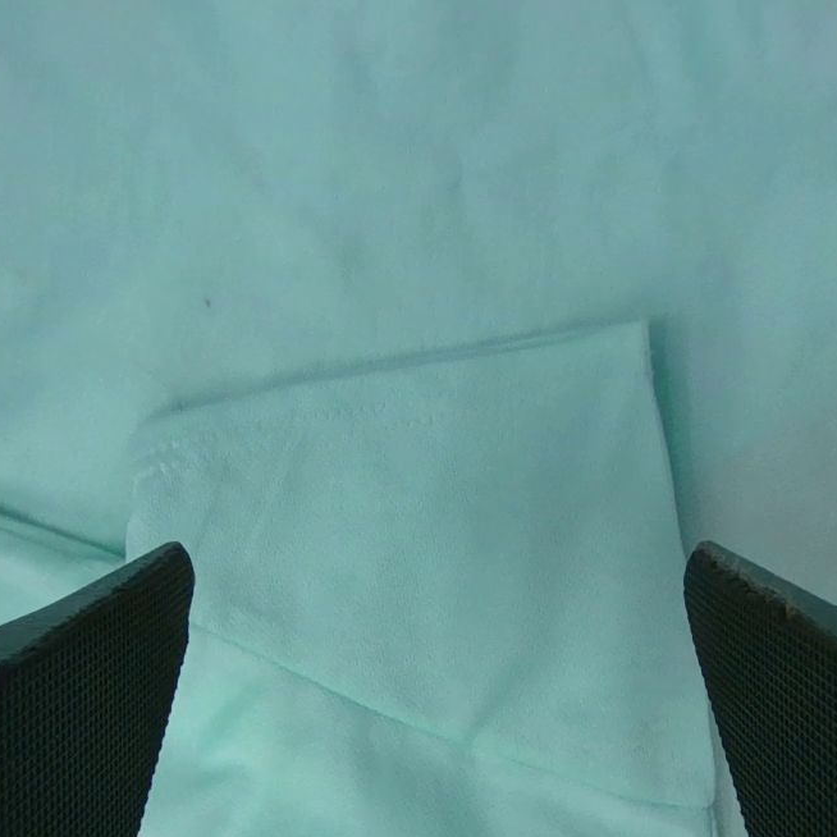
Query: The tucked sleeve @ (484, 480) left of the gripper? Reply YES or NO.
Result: NO
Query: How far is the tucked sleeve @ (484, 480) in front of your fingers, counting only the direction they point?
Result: 67 millimetres
